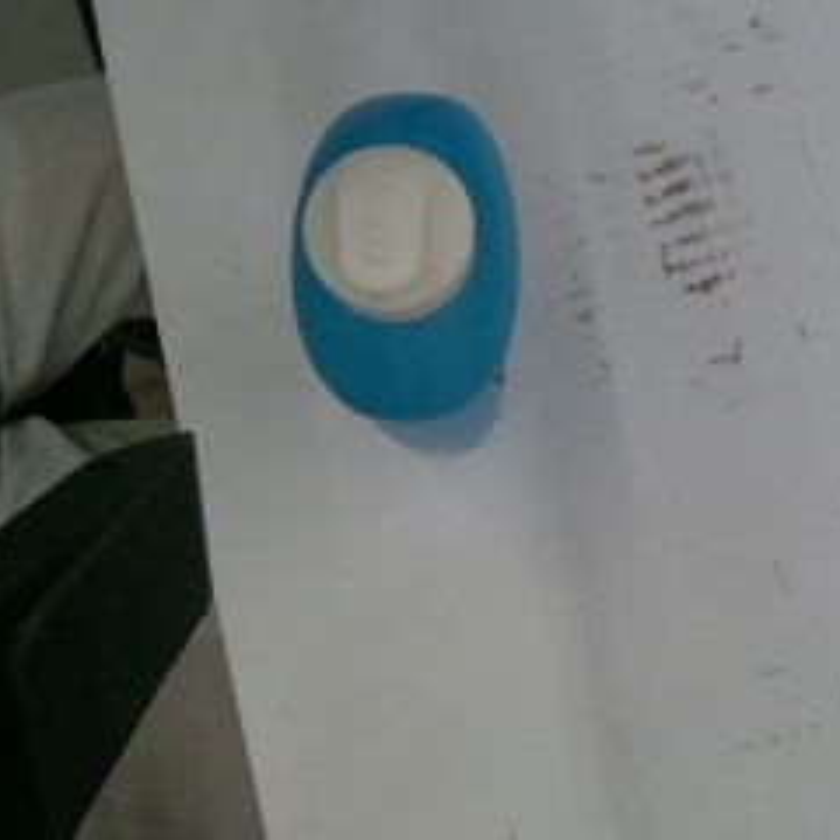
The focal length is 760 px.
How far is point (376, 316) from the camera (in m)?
0.151
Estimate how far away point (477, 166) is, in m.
0.171
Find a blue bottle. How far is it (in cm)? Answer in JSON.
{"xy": [404, 218], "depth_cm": 13.6}
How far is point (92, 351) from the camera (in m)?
0.579
